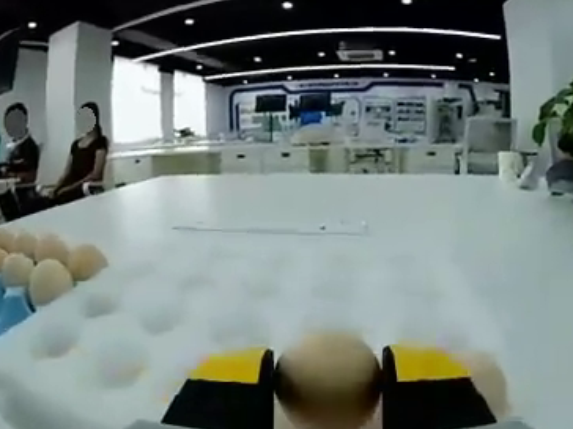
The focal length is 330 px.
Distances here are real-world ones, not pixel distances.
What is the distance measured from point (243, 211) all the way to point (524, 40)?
3734 millimetres

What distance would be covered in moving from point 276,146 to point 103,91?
3139 millimetres

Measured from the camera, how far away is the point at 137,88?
5.45 meters

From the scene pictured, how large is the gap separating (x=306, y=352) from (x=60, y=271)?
215 mm

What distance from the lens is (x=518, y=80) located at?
2843 mm

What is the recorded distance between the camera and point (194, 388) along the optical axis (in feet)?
0.25

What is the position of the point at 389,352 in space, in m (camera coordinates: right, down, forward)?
(0.033, 0.047, 0.100)

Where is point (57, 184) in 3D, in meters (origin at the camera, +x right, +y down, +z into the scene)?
(-1.778, -0.193, 2.108)

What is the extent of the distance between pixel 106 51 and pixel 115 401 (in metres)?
5.25

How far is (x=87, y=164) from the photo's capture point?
2218 millimetres

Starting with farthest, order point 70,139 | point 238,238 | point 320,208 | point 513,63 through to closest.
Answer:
point 70,139
point 513,63
point 320,208
point 238,238

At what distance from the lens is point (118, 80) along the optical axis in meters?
5.12

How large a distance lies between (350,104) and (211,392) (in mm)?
6338

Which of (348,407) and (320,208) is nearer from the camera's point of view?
(348,407)

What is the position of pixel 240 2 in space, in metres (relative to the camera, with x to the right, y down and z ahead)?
(-0.751, -2.985, 3.994)

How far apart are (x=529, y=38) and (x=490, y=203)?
3335 millimetres

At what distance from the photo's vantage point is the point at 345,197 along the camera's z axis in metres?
0.69

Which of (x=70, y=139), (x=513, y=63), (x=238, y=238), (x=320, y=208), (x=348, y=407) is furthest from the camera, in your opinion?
(x=70, y=139)

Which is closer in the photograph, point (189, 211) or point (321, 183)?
point (189, 211)

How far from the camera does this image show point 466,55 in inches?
195.59

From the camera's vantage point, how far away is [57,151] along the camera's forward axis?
3.72m

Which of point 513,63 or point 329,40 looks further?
point 329,40

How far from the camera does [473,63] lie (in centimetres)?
512.5
